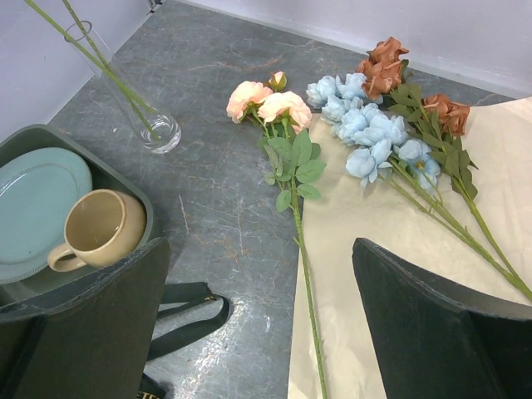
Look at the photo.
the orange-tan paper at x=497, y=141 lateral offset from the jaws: 322mm right
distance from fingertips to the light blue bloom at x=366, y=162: 300mm
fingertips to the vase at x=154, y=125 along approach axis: 339mm
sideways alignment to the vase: 169mm left
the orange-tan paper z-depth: 439mm
